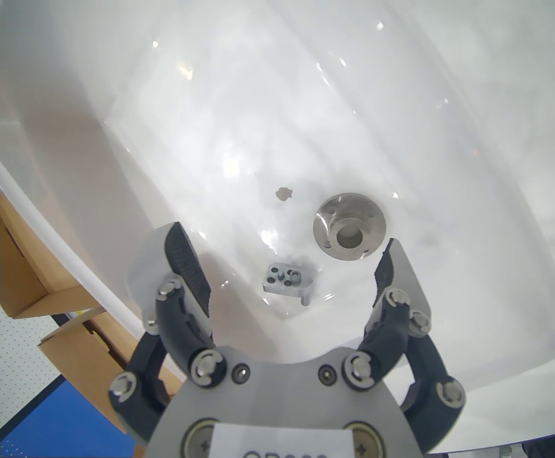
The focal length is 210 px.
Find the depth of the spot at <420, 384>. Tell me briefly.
Close to 7 centimetres.
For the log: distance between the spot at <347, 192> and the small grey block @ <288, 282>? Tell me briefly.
Close to 8 centimetres.
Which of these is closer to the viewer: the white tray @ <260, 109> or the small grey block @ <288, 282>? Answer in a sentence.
It looks like the white tray is nearer.
